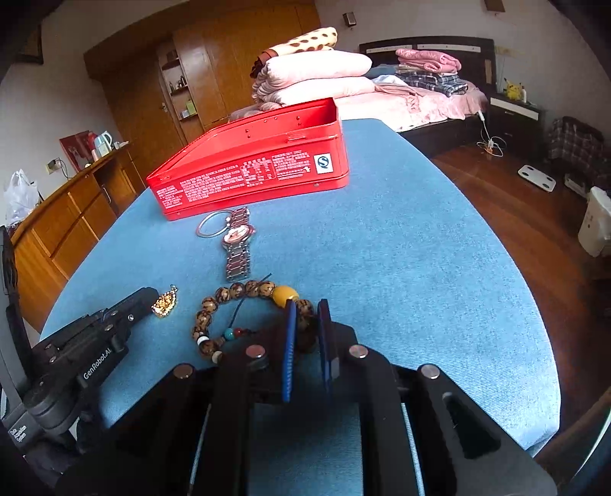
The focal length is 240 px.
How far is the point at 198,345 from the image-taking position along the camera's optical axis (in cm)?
13.3

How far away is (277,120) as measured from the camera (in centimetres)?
39.2

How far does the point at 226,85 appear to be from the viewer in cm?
264.8

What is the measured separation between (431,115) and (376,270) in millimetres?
1536

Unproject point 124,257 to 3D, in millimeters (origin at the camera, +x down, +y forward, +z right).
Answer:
(10, 251, -248)

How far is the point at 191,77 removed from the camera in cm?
233.6

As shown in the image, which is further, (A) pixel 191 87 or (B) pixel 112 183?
(A) pixel 191 87

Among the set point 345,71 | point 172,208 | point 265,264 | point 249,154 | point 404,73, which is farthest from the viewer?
point 404,73

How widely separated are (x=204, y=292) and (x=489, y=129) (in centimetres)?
226.3

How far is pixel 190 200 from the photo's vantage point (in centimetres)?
25.9

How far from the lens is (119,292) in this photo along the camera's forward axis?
0.197 metres

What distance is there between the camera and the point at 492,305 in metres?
0.105

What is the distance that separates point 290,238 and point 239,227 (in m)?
0.052

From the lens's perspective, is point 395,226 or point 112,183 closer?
point 395,226

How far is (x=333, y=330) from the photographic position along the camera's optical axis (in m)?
0.090

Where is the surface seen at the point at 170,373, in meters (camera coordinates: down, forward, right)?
(0.041, 0.061, -0.045)

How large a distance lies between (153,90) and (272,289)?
13.845ft

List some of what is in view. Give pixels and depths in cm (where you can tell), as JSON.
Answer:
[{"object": "bracelet", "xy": [208, 305]}, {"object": "wooden floor", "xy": [535, 229]}, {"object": "watch", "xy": [239, 237], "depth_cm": 19.7}, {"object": "tin", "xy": [252, 176], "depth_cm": 23.3}, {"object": "pendant", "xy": [166, 301], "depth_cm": 16.3}]
